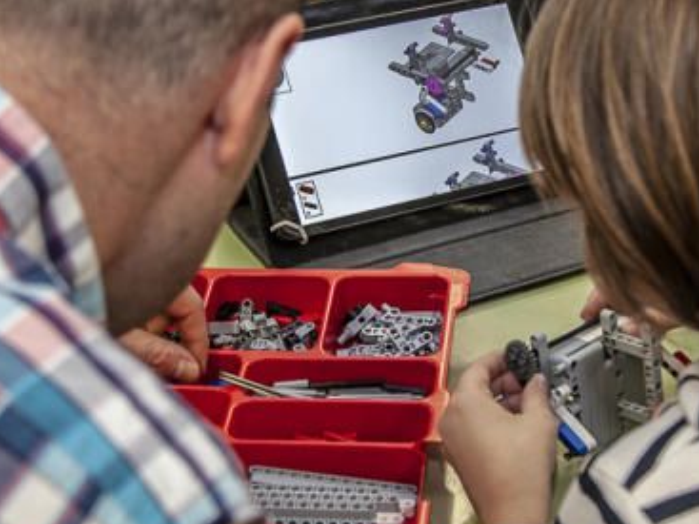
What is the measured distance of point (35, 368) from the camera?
27.5 inches

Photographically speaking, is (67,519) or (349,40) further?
(349,40)

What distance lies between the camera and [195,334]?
139cm

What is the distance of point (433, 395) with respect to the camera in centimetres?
133

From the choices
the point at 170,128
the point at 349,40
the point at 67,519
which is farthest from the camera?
the point at 349,40

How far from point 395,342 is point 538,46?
53 centimetres

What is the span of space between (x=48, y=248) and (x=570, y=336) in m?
0.66

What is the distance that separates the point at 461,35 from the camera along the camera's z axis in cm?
174

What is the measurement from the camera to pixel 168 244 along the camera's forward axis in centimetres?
88

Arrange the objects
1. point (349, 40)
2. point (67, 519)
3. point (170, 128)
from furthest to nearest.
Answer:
point (349, 40)
point (170, 128)
point (67, 519)

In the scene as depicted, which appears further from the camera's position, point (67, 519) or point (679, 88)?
point (679, 88)

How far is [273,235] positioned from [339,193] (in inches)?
3.5

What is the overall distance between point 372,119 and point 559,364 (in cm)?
48

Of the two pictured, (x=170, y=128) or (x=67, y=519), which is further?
(x=170, y=128)

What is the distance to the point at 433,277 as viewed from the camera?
4.90 ft

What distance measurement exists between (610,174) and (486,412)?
0.34 m

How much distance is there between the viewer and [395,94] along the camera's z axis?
5.55ft

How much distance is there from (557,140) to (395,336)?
1.74 ft

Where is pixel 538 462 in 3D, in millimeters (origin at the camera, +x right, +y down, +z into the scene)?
(150, 158, 1157)

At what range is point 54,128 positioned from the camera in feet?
2.62

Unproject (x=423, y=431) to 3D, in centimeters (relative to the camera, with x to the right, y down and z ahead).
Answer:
(7, 15, 131)

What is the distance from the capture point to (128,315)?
35.5 inches

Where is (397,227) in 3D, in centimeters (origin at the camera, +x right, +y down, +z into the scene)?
(5, -4, 164)
